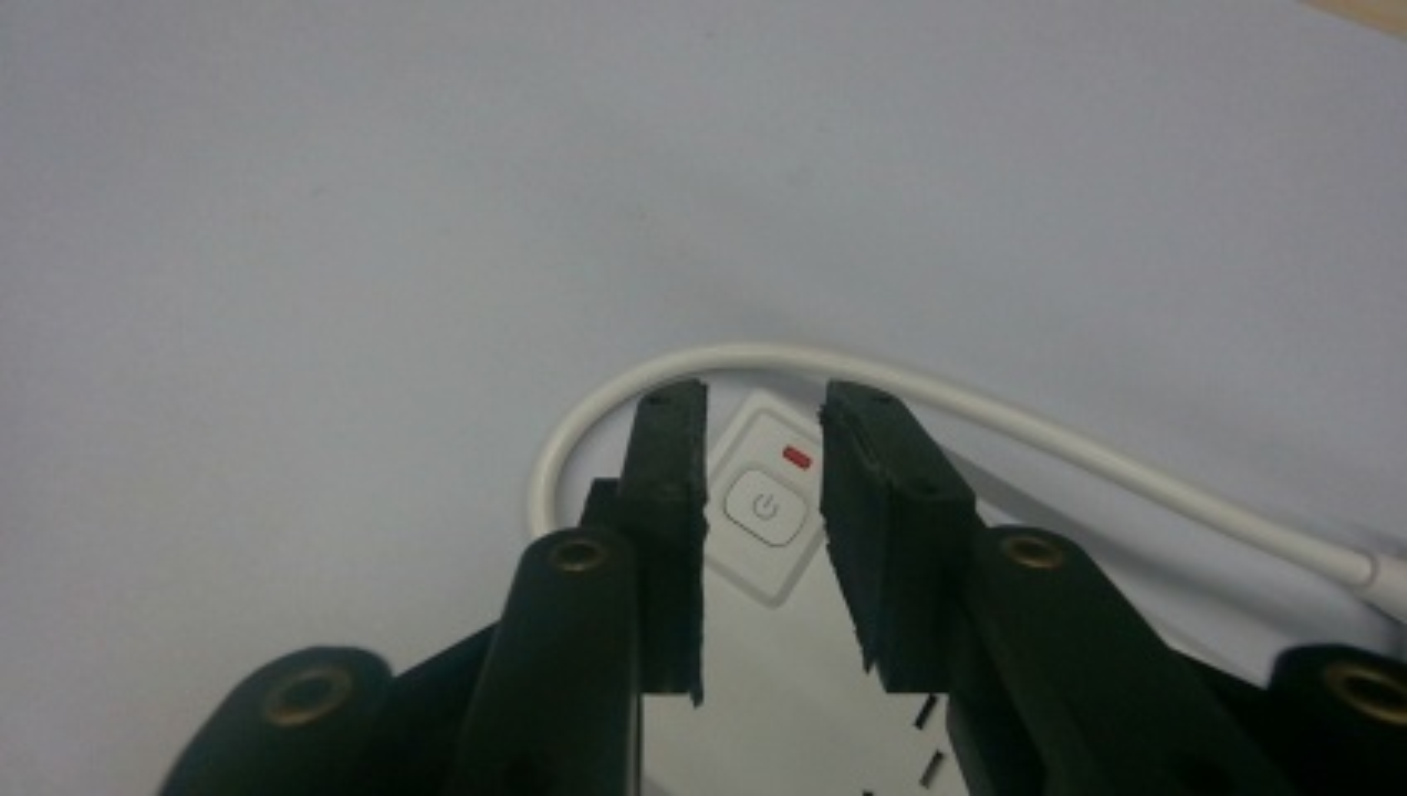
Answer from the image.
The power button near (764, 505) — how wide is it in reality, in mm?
Around 12 millimeters, I'd say.

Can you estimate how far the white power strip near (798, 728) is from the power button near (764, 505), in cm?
It comes to 5 centimeters.

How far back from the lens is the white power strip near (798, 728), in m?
About 0.15 meters.

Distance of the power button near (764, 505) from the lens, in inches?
Somewhere near 6 inches.

